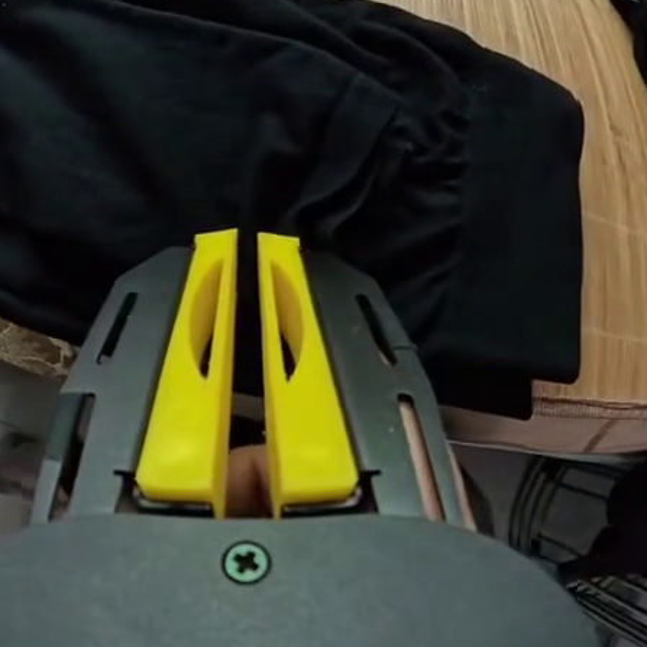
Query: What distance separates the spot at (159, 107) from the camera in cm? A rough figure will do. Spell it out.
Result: sixteen centimetres
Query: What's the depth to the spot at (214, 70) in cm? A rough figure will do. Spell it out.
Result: seventeen centimetres
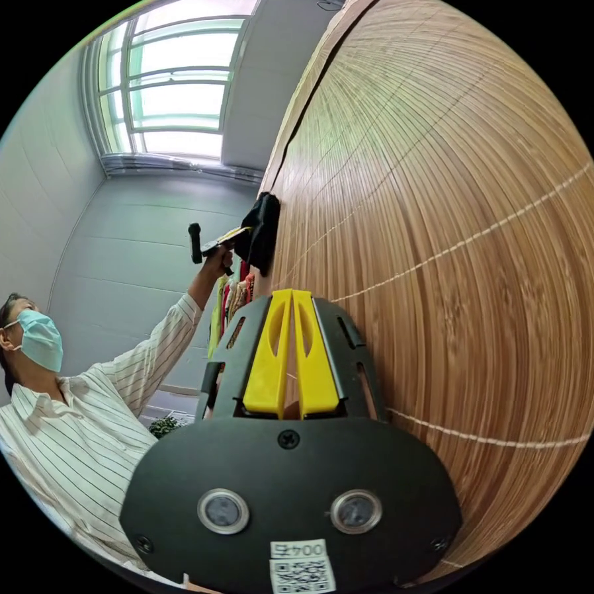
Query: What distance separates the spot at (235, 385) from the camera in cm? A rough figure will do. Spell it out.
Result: six centimetres
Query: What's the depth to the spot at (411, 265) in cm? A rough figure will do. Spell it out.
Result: nine centimetres
